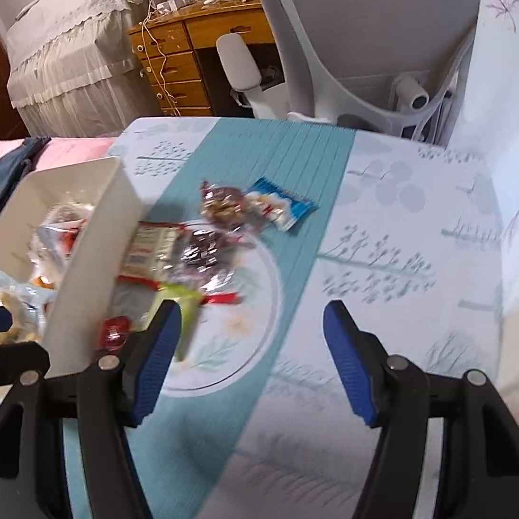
> If the photo were flipped vertically, which side would the wooden dresser be on, left or right?
[1] right
[2] left
[2] left
> In the OpenGL convention, where the camera looks down the negative z axis, which object has the more negative z value, the blue snack packet seen at column 270, row 201 or the wooden dresser?
[1] the wooden dresser
[2] the blue snack packet
[1] the wooden dresser
> If the photo is rotated 90 degrees clockwise, which ends up farther right: the wooden dresser or the blue snack packet seen at column 270, row 201?
[1] the wooden dresser
[2] the blue snack packet
[1] the wooden dresser
> If this photo were flipped top-to-bottom, which side of the wooden dresser would the blue snack packet seen at column 270, row 201 be on: right or left?
[1] left
[2] right
[2] right
> If a radar at the camera scanned the scene, which of the blue snack packet seen at column 270, row 201 or the wooden dresser would give the longer echo delay?
[1] the blue snack packet
[2] the wooden dresser
[2] the wooden dresser
